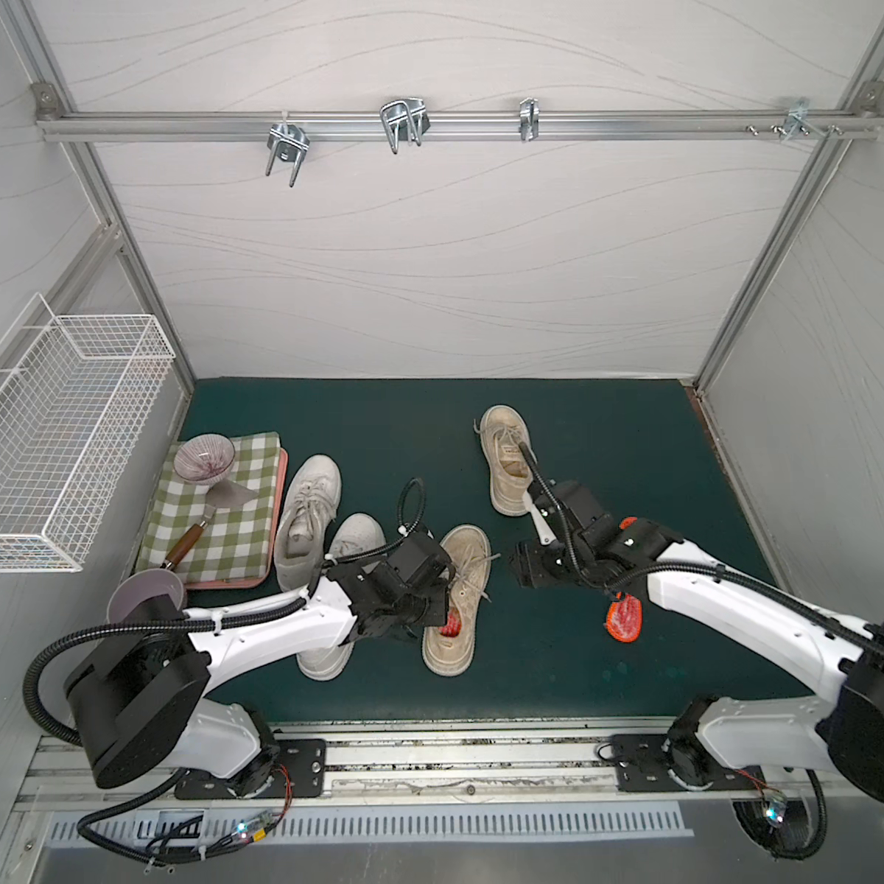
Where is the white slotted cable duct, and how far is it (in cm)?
(246, 827), 69.8 cm
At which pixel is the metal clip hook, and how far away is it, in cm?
(529, 123), 79.4 cm
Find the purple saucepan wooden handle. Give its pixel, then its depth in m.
(130, 597), 0.868 m
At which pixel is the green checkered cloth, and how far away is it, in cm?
(237, 542), 97.5 cm
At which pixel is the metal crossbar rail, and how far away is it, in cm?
(49, 126), 78.4 cm
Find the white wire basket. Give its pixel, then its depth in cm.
(19, 472), 69.1 cm
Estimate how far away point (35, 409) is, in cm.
73.6
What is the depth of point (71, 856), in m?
0.69
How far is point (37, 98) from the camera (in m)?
0.78
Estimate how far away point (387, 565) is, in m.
0.67
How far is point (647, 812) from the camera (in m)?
0.72
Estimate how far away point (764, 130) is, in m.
0.81
